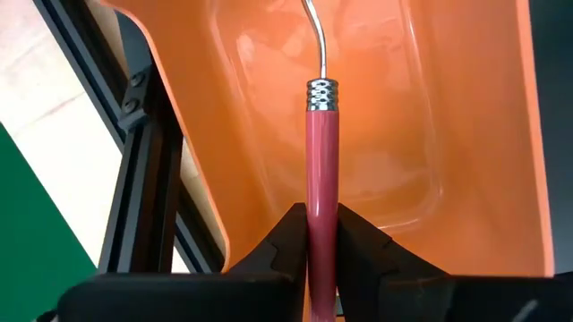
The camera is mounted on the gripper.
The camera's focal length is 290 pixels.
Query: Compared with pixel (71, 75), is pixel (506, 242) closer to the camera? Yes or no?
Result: yes
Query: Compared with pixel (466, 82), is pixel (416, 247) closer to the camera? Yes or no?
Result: no
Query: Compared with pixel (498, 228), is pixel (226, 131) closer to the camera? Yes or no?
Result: no
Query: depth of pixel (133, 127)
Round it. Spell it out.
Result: fourteen centimetres
